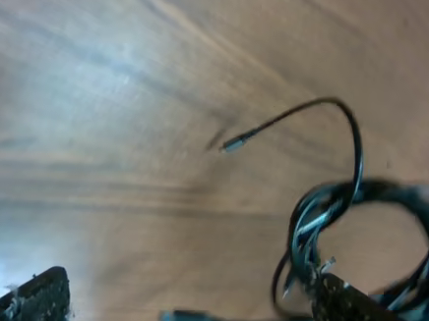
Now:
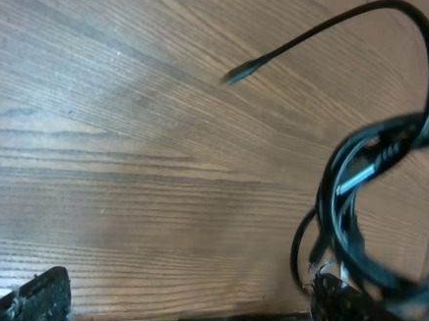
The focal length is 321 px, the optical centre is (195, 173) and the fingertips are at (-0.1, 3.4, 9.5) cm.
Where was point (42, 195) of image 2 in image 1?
[41, 228]
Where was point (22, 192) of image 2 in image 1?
[20, 224]
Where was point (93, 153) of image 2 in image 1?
[94, 186]
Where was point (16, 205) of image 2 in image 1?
[15, 237]
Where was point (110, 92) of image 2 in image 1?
[114, 121]
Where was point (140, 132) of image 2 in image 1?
[143, 163]
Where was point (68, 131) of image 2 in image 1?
[67, 162]
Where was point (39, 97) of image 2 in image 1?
[38, 127]
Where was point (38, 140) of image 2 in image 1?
[37, 172]
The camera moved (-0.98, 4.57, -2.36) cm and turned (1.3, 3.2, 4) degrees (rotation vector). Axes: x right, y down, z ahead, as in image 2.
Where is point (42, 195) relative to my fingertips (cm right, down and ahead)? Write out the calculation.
In image 1: (41, 228)
Lens distortion: small
With the camera's turn undone = (41, 228) rotated by (-1.3, -3.2, -4) degrees = (22, 249)
Shift in y = 249 - 195 = 54 px
Pixels from centre = 249 - 173 = 76 px
Depth = (focal length × move down - pixels from centre × move ahead) / shift = (321 × 4.57 - 76 × (-2.36)) / 54 = (1466.97 - (-179.36)) / 54 = 1646.33 / 54 = 30.5 cm
Right of the camera ≈ -14.7 cm
Down from the camera ≈ 2.2 cm
Offset = (right, down, depth) - fingertips = (-14.7, 2.2, 30.5) - (-0.1, 3.4, 9.5) = (-14.6, -1.2, 21.0) cm
Between the fingers? no
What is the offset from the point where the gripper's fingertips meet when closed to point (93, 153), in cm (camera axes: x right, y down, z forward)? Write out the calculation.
In image 1: (94, 186)
Lens distortion: small
With the camera's turn undone = (94, 186) rotated by (-1.3, -3.2, -4) degrees = (75, 201)
Shift in y = 201 - 153 = 48 px
Pixels from centre = 201 - 173 = 28 px
Depth = (focal length × move down - pixels from centre × move ahead) / shift = (321 × 4.57 - 28 × (-2.36)) / 48 = (1466.97 - (-66.08)) / 48 = 1533.05 / 48 = 31.9 cm
Right of the camera = (x - centre x) × depth / focal length = (93 - 195) × 31.9 / 321 = -10.1 cm
Down from the camera = (y - centre y) × depth / focal length = (153 - 173) × 31.9 / 321 = -2.0 cm
Offset = (right, down, depth) - fingertips = (-10.1, -2.0, 31.9) - (-0.1, 3.4, 9.5) = (-10.0, -5.4, 22.4) cm
Between the fingers? no
